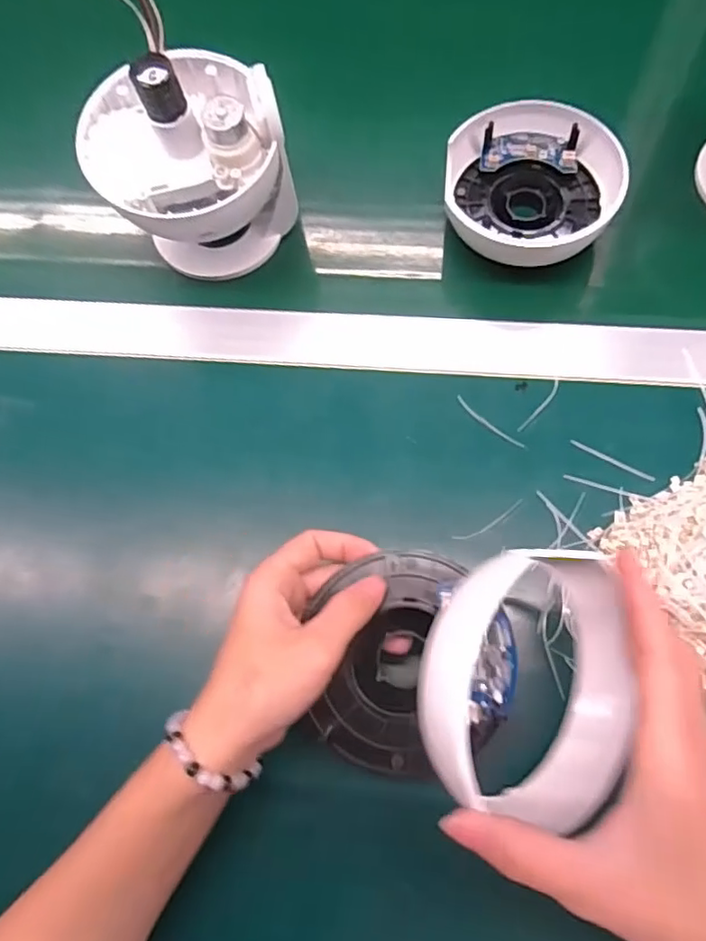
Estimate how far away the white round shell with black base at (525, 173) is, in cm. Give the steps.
Edges: (444, 183), (629, 183)
Physical span ≈ 12.3 cm
Span in the image = 629 - 444 = 185 px
Focal length ≈ 580 px
Distance from the camera = focal length * physical span / span in the image = 580 * 12.3 / 185 = 38.6 cm
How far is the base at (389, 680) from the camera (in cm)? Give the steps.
Edges: (411, 551), (411, 780)
Physical span ≈ 10.8 cm
Span in the image = 780 - 551 = 229 px
Distance from the camera = focal length * physical span / span in the image = 580 * 10.8 / 229 = 27.4 cm
